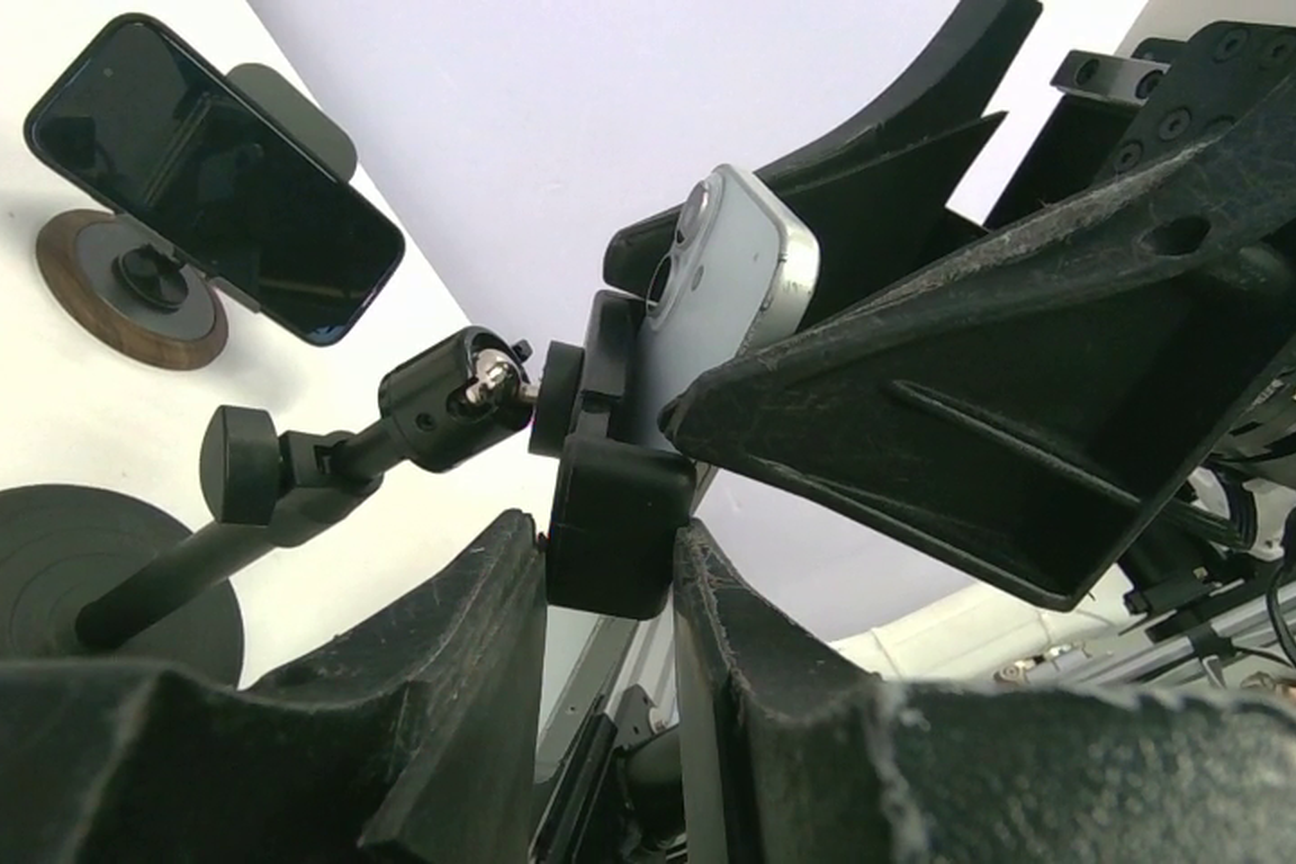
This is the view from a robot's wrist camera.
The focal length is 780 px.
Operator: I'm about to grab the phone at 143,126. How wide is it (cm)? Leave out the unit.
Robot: 7.1
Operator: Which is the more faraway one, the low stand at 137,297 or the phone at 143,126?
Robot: low stand
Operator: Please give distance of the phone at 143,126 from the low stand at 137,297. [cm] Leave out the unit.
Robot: 9.0
